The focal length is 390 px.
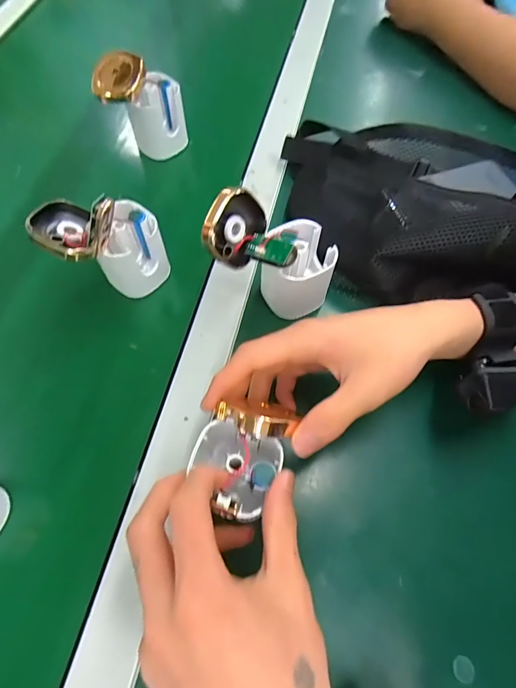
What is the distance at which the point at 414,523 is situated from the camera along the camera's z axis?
302 millimetres

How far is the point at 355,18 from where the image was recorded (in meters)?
0.593

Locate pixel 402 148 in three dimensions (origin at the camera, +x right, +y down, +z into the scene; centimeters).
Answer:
(16.3, -22.0, 43.9)

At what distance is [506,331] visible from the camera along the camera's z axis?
27.1 cm

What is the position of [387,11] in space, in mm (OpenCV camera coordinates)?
(191, -489, 575)

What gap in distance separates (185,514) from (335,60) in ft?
1.924

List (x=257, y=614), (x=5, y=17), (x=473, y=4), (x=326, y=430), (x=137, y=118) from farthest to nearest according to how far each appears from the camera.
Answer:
(x=5, y=17) > (x=473, y=4) > (x=137, y=118) > (x=326, y=430) > (x=257, y=614)

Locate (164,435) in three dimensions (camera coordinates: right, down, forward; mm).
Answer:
(-75, 73, 311)

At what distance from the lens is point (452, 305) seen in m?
0.274

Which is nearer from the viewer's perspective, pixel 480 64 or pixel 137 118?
pixel 137 118

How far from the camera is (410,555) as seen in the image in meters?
0.291

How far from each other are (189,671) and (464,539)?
8.81 inches

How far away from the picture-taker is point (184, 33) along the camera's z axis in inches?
49.99

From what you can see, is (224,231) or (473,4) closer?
(224,231)

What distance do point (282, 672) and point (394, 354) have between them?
17.2 cm

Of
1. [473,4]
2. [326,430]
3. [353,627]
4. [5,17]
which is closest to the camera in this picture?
[326,430]

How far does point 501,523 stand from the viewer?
29.3 cm

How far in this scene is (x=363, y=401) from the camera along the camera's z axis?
24.2 cm

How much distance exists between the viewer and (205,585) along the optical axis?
0.170 meters

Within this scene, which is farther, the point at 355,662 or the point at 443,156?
the point at 443,156

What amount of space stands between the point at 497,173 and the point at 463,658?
1.291ft

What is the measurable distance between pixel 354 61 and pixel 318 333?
483 millimetres

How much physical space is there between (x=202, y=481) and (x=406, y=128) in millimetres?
427
